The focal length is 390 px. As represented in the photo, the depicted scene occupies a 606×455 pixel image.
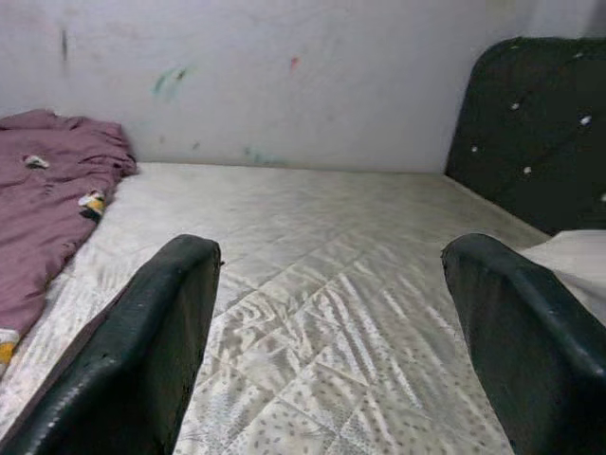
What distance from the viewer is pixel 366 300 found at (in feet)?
2.45

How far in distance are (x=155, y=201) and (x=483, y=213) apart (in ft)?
3.32

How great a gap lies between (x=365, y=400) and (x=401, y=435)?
63mm

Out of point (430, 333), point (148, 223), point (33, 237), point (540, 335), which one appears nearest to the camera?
point (540, 335)

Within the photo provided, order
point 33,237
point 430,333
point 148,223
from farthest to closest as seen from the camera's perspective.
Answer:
1. point 148,223
2. point 33,237
3. point 430,333

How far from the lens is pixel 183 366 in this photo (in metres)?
0.08

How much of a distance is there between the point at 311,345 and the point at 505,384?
1.864 ft

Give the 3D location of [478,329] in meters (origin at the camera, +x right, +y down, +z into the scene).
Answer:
(0.040, 0.023, 0.088)

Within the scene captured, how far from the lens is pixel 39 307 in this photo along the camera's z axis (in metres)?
0.62

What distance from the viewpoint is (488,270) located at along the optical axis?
0.270 feet

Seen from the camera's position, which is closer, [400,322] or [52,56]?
[400,322]

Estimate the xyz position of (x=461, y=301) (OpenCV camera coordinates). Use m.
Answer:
(0.040, 0.019, 0.097)

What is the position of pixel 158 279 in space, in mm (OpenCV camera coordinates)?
(-27, 10, 71)

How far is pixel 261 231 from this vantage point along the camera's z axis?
95.7cm

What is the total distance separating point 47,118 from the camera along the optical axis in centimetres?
119.2

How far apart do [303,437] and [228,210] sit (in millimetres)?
676

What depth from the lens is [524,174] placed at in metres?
1.22

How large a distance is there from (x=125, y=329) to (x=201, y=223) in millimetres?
932

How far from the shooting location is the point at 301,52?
131.5cm

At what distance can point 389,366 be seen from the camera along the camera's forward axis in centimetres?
59.8

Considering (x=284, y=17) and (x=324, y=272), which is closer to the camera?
(x=324, y=272)

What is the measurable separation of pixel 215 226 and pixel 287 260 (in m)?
0.23

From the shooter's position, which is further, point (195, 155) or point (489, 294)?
point (195, 155)
